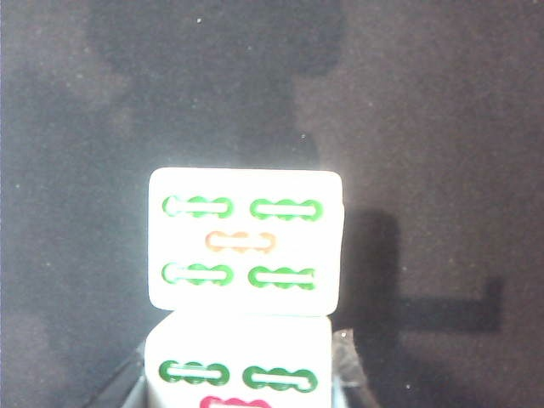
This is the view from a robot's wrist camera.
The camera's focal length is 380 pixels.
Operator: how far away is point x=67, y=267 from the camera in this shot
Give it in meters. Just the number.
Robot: 0.139
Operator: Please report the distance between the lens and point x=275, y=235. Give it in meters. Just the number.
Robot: 0.089
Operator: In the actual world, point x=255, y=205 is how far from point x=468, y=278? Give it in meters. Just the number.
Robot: 0.085
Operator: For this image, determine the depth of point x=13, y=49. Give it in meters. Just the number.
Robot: 0.135
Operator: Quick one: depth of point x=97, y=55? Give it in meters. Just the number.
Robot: 0.133
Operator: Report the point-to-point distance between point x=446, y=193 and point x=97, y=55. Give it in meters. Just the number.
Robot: 0.127
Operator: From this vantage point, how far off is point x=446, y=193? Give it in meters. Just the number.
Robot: 0.129
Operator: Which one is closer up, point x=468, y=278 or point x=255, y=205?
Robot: point x=255, y=205
